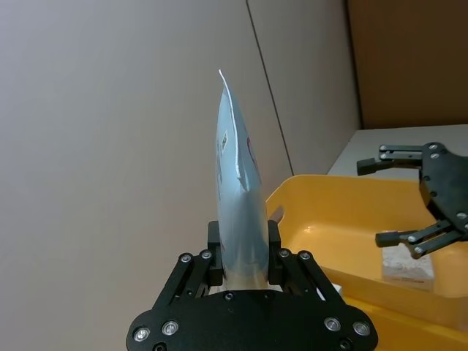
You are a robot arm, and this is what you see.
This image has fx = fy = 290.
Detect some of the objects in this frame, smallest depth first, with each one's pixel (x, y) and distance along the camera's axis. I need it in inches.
white packet: [398, 268]; 16.0 in
yellow plastic bin: [336, 219]; 22.0 in

